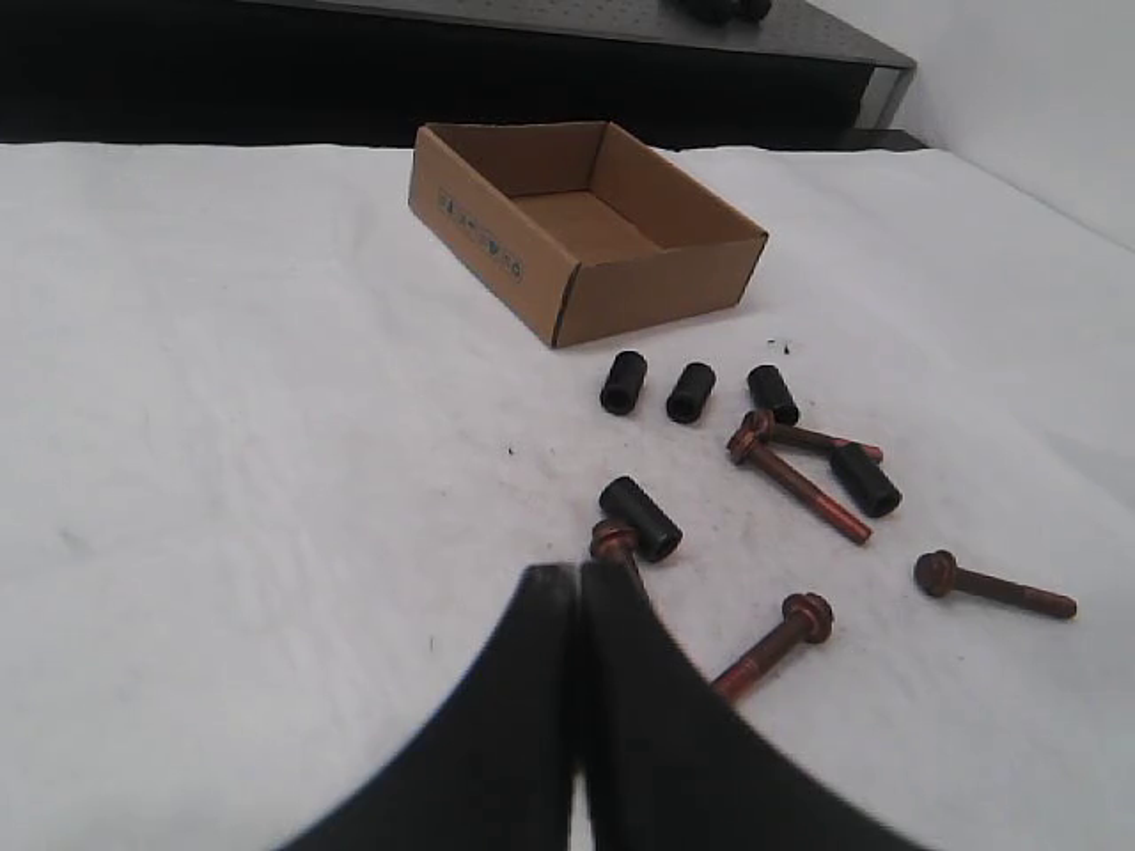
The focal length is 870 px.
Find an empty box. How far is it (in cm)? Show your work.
Location: (488, 240)
Endpoints: (426, 125), (696, 315)
Size in the image = sqrt((696 - 426)^2 + (315 - 125)^2) = 330 px
Actual size: about 18.8 cm
Depth = focal length * actual size / size in the image = 870 * 18.8 / 330 = 49.6 cm
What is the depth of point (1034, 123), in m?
0.807
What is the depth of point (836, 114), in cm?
87.3
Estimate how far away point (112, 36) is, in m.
0.558
